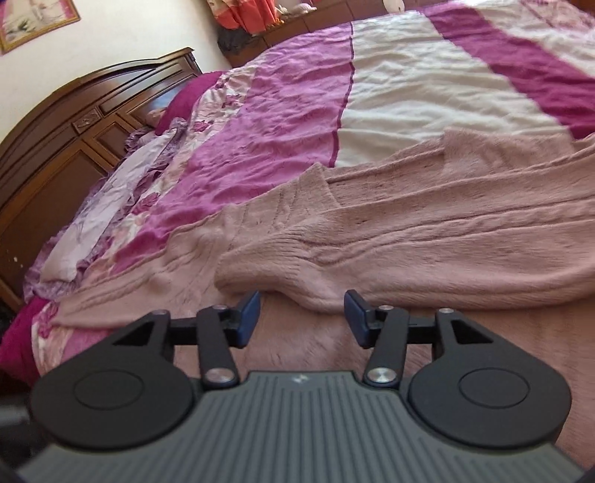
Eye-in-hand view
How far is the dark wooden headboard near <74, 123> to the spot at pixel <504, 271>? Use inches. 61.4 inches
The dark wooden headboard near <74, 123> vs the spot at pixel <470, 192>: is the first one nearer the camera? Write 1 for yes and 0 for no. 0
What is the true 3D distance from the spot at pixel <166, 68> to the spot at pixel <296, 161>? Use inches. 68.5 inches
